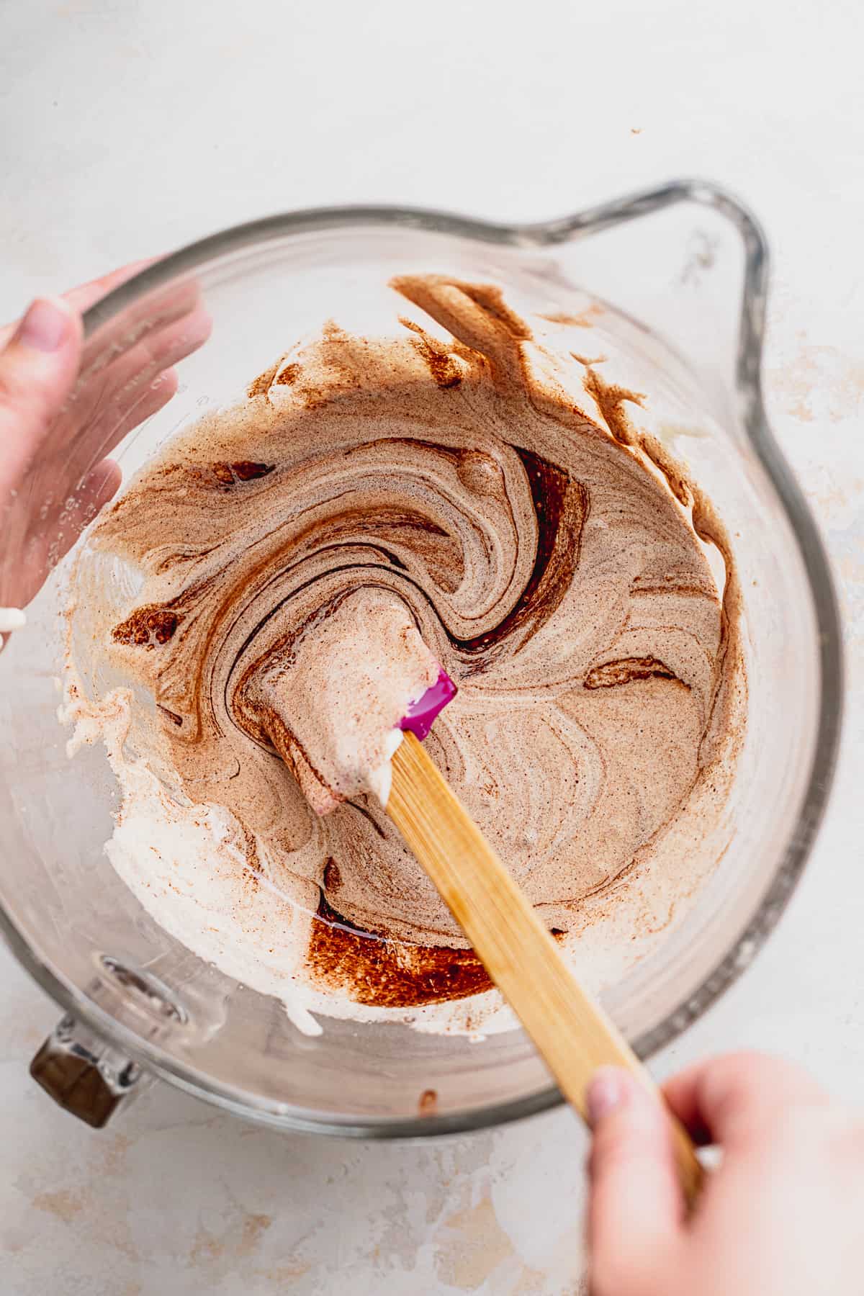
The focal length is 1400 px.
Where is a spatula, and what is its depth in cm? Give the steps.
Position in the image: (510, 931)
Edges: (402, 721), (690, 1203)
Size in the image = sqrt((690 - 402)^2 + (1203 - 721)^2) = 561 px
Physical size: about 16.0 cm
Depth = focal length * physical size / size in the image = 1400 * 16.0 / 561 = 39.9 cm
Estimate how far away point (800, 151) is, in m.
0.488
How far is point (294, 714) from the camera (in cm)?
48.7
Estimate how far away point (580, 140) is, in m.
0.490
